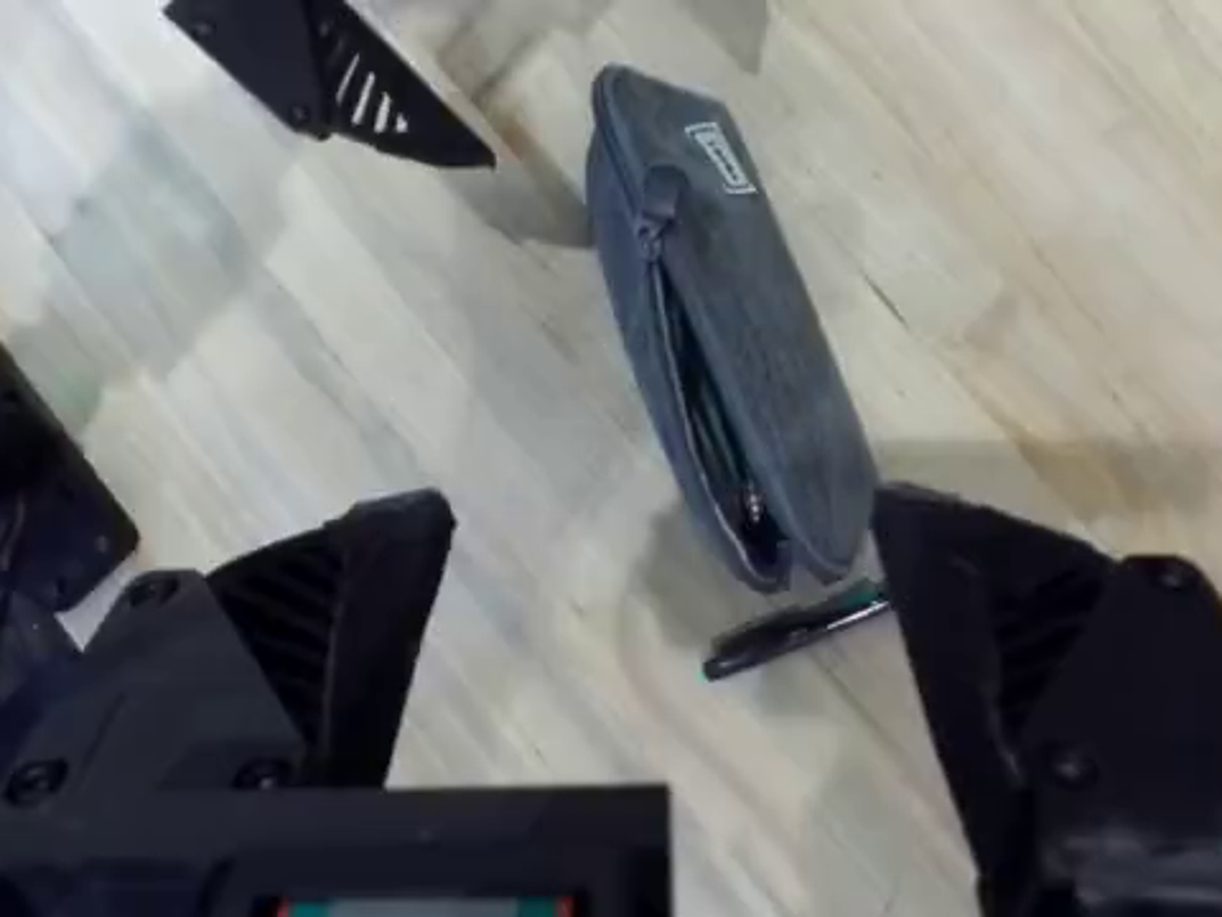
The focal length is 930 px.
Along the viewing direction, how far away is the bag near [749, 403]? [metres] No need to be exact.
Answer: 0.36 metres
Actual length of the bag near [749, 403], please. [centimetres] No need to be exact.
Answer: 23 centimetres
